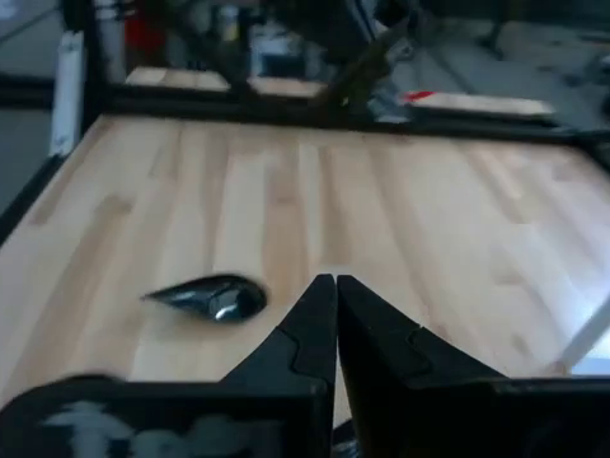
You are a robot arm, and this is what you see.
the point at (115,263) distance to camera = 36.2 cm
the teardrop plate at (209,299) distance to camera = 32.4 cm
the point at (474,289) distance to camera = 38.5 cm
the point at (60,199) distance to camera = 42.1 cm
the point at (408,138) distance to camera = 61.4 cm
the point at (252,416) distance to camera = 3.6 cm
